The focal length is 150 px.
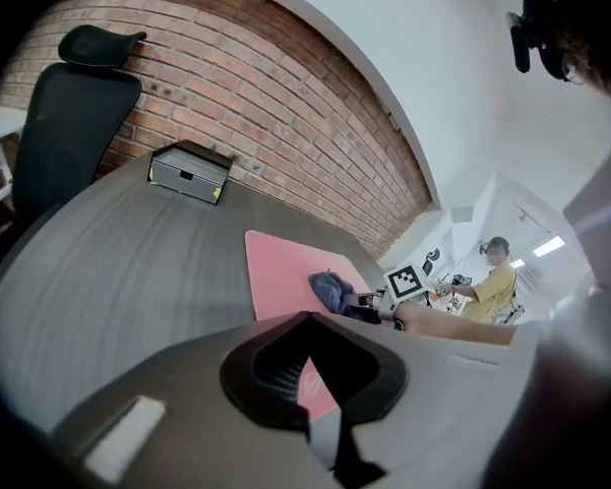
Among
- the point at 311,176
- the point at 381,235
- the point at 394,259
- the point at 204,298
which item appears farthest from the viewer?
the point at 394,259

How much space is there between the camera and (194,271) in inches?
8.48

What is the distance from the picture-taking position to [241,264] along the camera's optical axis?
0.290m

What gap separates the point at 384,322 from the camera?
11.01 inches

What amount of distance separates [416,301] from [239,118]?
29.69 inches

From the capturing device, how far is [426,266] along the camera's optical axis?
1793 mm

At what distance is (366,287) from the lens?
543mm

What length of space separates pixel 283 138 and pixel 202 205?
418mm

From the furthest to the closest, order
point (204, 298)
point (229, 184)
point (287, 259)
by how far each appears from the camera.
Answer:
point (229, 184), point (287, 259), point (204, 298)

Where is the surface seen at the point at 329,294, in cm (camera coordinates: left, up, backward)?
(-5.7, -11.8, -35.0)

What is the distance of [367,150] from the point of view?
687mm

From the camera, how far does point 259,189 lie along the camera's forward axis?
2.123ft

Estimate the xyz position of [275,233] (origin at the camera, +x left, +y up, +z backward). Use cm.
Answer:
(9.3, 3.4, -46.0)

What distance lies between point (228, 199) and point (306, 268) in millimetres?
323

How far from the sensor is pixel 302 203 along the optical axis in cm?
77.3

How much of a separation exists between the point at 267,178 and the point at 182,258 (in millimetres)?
519

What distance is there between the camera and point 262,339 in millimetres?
69

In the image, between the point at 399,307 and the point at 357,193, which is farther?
the point at 357,193

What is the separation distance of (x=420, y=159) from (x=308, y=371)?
1.116 metres

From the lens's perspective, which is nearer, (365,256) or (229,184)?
(229,184)

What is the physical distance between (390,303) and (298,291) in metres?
0.189

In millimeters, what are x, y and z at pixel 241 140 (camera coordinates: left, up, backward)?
(246, 393, -491)

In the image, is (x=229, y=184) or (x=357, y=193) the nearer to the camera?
(x=229, y=184)
